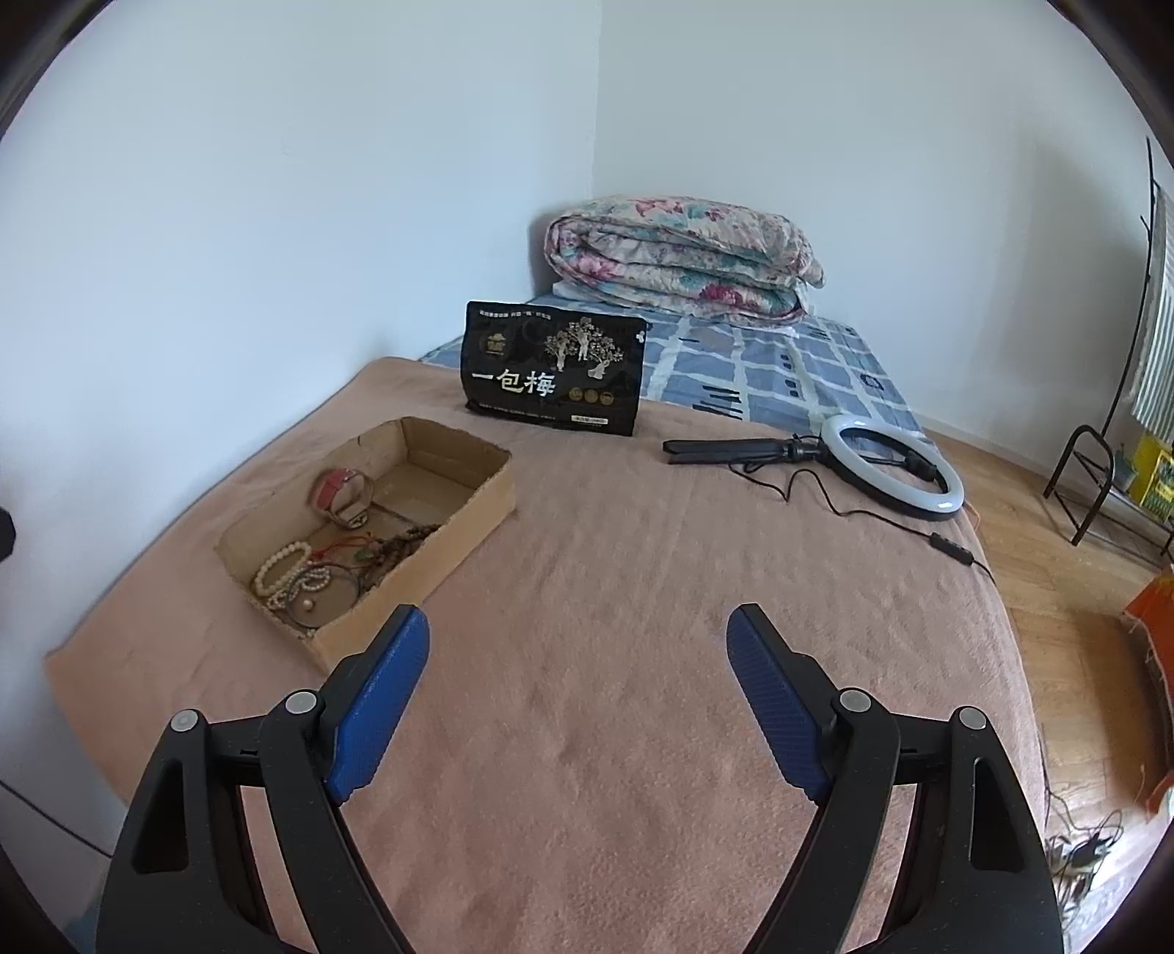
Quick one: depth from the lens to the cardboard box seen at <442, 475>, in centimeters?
48 cm.
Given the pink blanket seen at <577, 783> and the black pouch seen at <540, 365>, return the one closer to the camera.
The pink blanket.
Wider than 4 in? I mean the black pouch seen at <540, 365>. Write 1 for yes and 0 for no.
1
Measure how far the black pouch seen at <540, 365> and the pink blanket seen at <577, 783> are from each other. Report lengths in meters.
0.46 m.
